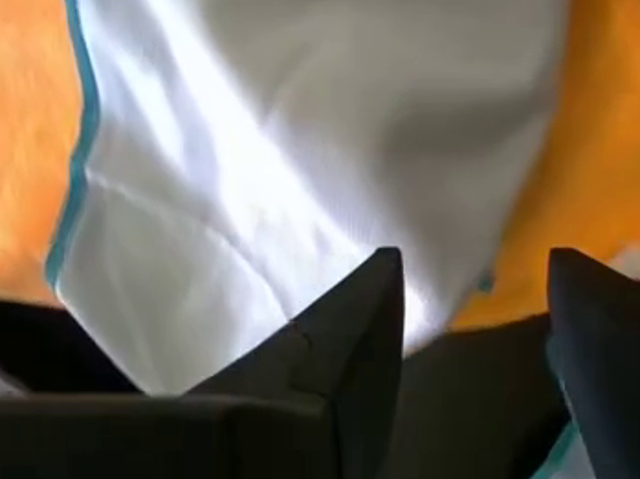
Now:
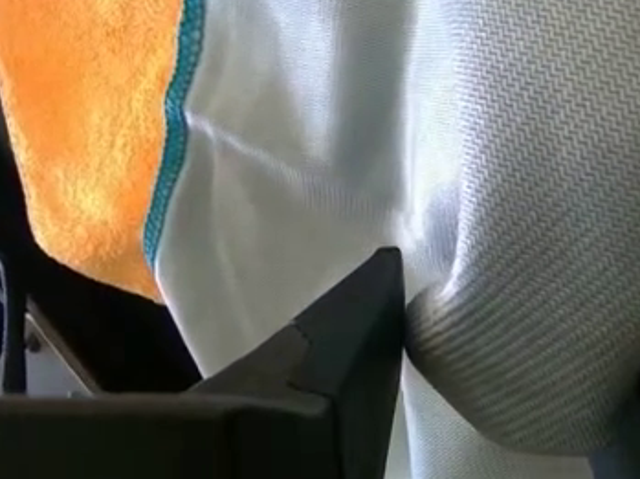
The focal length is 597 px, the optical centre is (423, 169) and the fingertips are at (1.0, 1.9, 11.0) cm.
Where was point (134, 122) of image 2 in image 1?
[19, 171]
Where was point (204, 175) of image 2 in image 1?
[99, 214]
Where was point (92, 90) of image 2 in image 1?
out of view
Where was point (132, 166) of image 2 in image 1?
[23, 205]
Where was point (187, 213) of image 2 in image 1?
[88, 243]
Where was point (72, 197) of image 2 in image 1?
out of view
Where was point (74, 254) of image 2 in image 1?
out of view
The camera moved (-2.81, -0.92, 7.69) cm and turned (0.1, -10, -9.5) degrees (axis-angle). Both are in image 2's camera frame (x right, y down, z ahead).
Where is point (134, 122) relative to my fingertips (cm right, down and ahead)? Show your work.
Match in image 1: (19, 171)
Lens distortion: small, but there's too little parallax to triangulate reliably
Estimated depth ≈ 16.8 cm
Right of the camera = (x - centre x) · depth / focal length = (134 - 423) · 16.8 / 597 = -8.1 cm
Down from the camera = (y - centre y) · depth / focal length = (122 - 169) · 16.8 / 597 = -1.3 cm
Offset = (right, down, depth) - fingertips = (-8.1, -1.3, 16.8) - (1.0, 1.9, 11.0) = (-9.1, -3.2, 5.8) cm
Is that point where the fingertips would close? no
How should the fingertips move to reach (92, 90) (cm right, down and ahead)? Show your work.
Match in image 1: out of view, so can't triangulate
Estimated depth ≈ 17.7 cm
Right of the camera = (x - centre x) · depth / focal length = (92 - 423) · 17.7 / 597 = -9.8 cm
Down from the camera = (y - centre y) · depth / focal length = (90 - 169) · 17.7 / 597 = -2.3 cm
Offset = (right, down, depth) - fingertips = (-9.8, -2.3, 17.7) - (1.0, 1.9, 11.0) = (-10.8, -4.2, 6.7) cm
Is that point where the fingertips would close? no
